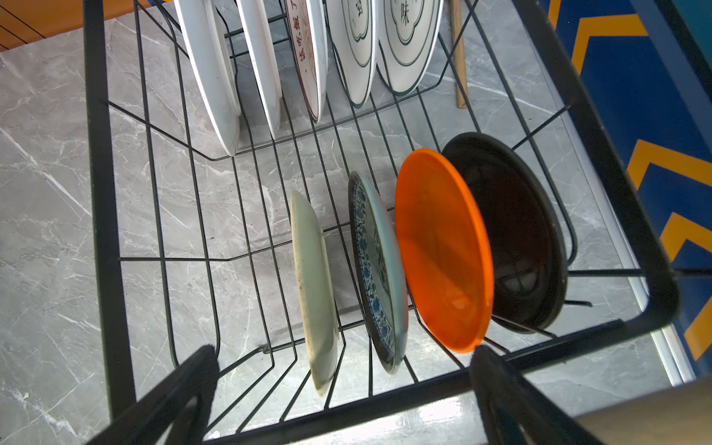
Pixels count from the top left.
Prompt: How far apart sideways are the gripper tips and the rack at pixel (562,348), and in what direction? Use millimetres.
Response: right: 109 mm

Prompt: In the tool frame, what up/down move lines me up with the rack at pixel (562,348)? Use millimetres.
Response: down: 25 mm

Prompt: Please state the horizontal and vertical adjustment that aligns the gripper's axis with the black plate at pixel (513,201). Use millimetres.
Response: right: 112 mm, up: 21 mm

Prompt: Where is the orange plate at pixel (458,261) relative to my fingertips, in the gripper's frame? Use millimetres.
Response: right: 88 mm, down: 30 mm, forward: 95 mm

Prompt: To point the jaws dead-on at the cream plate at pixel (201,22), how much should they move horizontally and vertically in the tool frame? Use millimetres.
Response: left: 113 mm, up: 127 mm

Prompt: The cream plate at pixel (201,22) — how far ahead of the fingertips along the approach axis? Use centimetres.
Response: 18.0 cm

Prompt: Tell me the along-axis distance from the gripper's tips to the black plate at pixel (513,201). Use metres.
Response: 0.089 m

